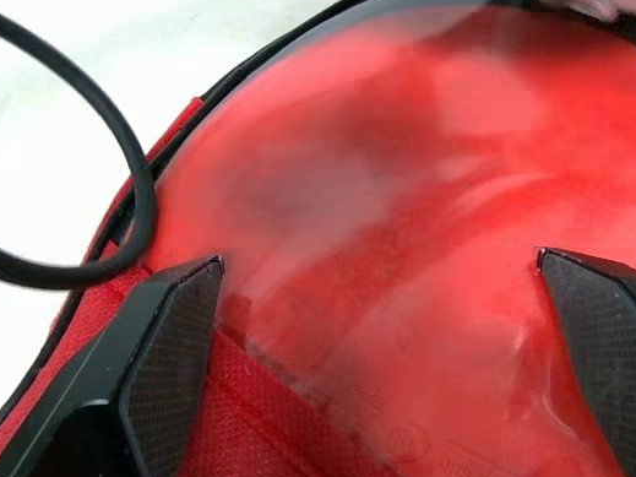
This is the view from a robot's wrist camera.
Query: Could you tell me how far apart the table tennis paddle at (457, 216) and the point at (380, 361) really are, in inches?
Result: ~1.5 in.
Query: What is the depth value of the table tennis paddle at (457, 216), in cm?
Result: ~11.2 cm.
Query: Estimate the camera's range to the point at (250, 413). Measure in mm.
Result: ~96 mm.
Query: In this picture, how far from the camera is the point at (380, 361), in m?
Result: ~0.100 m.
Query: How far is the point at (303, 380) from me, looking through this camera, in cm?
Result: ~9.9 cm.
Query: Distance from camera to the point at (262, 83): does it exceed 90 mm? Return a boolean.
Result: True
